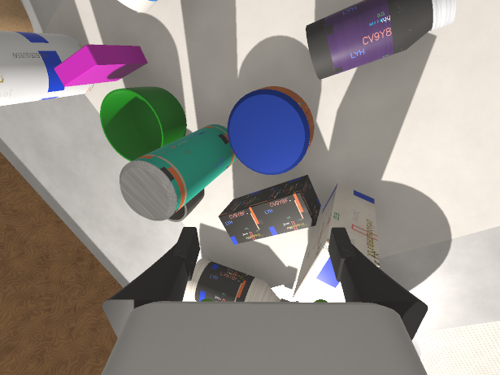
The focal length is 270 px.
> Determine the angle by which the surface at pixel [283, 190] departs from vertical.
about 0 deg
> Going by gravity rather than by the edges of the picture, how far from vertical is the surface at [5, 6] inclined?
about 1 deg
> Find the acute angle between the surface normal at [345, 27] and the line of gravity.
about 21 deg
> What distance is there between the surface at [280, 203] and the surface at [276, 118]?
about 85 millimeters
